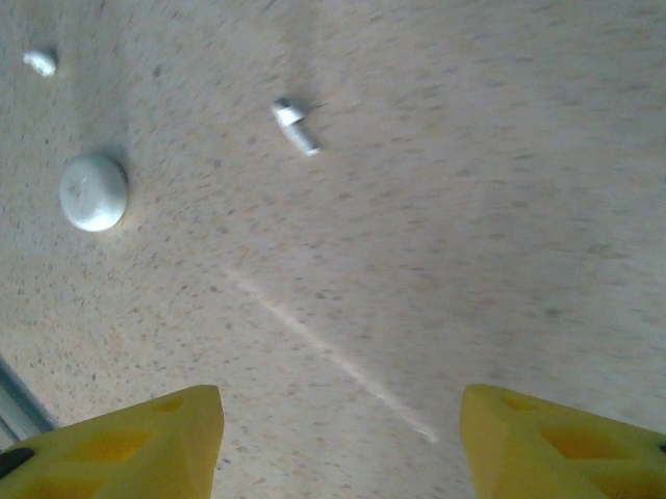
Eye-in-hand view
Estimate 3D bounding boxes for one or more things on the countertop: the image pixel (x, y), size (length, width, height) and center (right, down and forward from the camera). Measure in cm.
- small silver metal part: [288, 112]; [3.0, 1.7, 1.6]; [-1.9, -6.1, 20.6] cm

